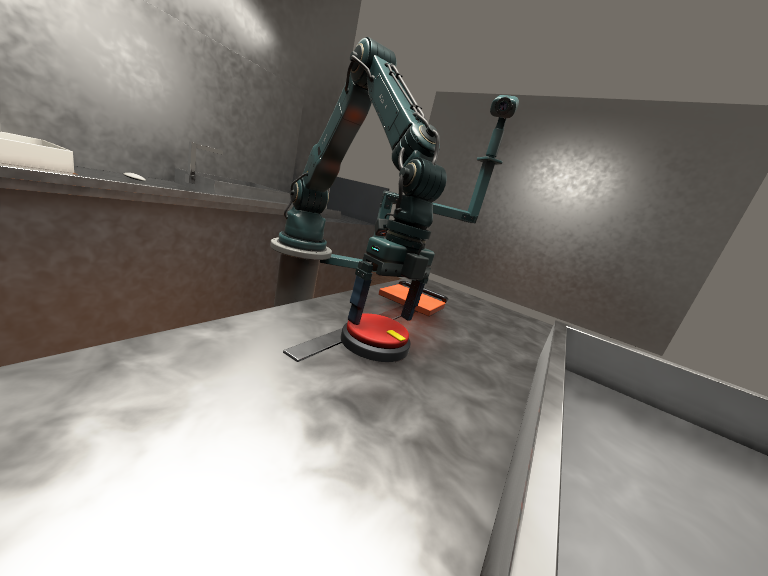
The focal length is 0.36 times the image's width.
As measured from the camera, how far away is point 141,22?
167.4 cm

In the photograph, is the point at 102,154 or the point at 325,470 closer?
the point at 325,470

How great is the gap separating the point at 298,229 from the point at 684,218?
4.829m

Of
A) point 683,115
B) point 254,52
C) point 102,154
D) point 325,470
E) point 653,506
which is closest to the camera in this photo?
point 325,470

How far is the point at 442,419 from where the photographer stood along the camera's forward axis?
13.66 inches

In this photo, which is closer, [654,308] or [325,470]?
[325,470]

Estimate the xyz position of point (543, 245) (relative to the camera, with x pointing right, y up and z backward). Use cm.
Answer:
(238.3, 63.5, -442.8)

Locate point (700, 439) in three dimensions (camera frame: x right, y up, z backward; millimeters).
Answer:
(450, -215, -421)

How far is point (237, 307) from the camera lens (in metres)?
2.126

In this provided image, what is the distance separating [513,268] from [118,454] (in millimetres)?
5018

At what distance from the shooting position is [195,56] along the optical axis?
1926 millimetres

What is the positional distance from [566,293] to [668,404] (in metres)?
4.474

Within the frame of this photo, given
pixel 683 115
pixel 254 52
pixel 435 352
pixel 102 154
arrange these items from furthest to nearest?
1. pixel 683 115
2. pixel 254 52
3. pixel 102 154
4. pixel 435 352

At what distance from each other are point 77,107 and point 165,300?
3.654 ft

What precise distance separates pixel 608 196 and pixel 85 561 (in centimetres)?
512.2

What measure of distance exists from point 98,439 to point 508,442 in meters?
0.383

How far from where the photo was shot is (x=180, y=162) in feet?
6.760

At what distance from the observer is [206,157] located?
2184 mm

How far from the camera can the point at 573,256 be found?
4247 millimetres

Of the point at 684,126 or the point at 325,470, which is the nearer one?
the point at 325,470

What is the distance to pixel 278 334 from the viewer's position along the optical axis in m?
0.441

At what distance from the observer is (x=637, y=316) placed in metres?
3.956

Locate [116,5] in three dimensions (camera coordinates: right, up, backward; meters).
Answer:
(-1.423, 1.503, -1.576)
